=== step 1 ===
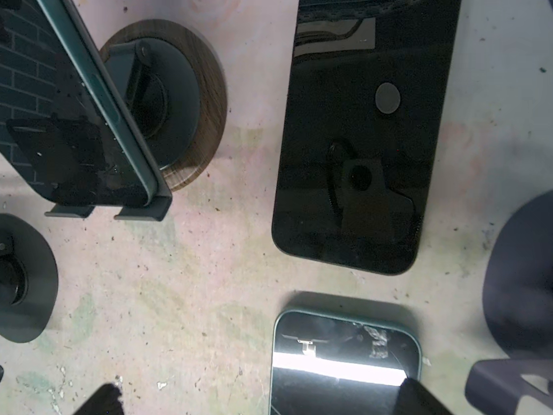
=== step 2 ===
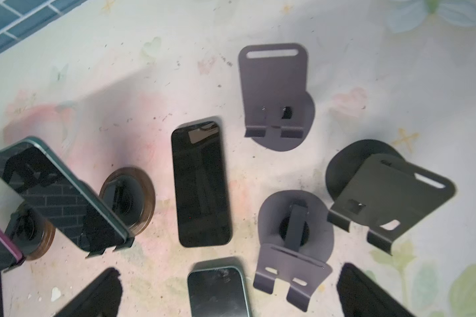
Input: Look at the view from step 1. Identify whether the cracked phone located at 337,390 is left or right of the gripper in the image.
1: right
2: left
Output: 1: right
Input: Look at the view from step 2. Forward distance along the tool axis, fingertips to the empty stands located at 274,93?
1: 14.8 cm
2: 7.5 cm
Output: 1: 14.8 cm
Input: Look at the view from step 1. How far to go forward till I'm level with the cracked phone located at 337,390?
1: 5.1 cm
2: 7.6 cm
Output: 1: 5.1 cm
